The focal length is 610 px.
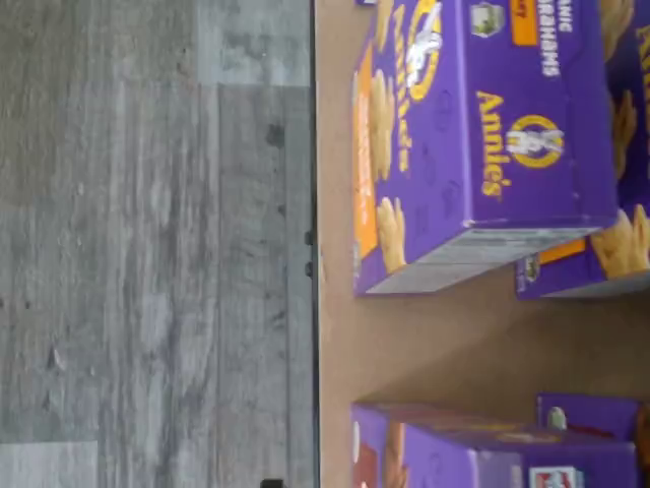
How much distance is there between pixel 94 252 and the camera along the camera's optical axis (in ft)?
1.368

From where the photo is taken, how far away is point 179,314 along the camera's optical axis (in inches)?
16.44

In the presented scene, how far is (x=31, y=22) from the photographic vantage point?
43.8 cm

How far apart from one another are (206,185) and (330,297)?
13.5cm

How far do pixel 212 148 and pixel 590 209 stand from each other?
31.6 centimetres

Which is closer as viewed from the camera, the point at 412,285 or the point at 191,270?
the point at 412,285

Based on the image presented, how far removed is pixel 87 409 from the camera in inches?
15.73

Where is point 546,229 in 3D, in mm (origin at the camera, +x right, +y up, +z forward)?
(62, 8, 179)

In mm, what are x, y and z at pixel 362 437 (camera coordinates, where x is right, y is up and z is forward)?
(14, -91, 306)

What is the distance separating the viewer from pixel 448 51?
187 mm

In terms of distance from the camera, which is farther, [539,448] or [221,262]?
[221,262]

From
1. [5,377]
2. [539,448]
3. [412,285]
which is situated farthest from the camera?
[5,377]

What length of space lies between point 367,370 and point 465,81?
217 millimetres

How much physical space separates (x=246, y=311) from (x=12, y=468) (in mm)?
174

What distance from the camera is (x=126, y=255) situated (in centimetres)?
41.9

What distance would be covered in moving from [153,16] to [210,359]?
25.2 centimetres

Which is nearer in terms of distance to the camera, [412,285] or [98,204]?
[412,285]

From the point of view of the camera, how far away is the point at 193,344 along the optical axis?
16.37 inches

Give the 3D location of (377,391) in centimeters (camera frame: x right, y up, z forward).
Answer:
(2.6, -8.0, 35.8)

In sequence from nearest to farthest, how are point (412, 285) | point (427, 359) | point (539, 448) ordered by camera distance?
point (539, 448)
point (412, 285)
point (427, 359)

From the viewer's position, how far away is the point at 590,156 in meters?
0.177

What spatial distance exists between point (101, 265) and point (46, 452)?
123 millimetres

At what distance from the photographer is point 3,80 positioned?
0.429m
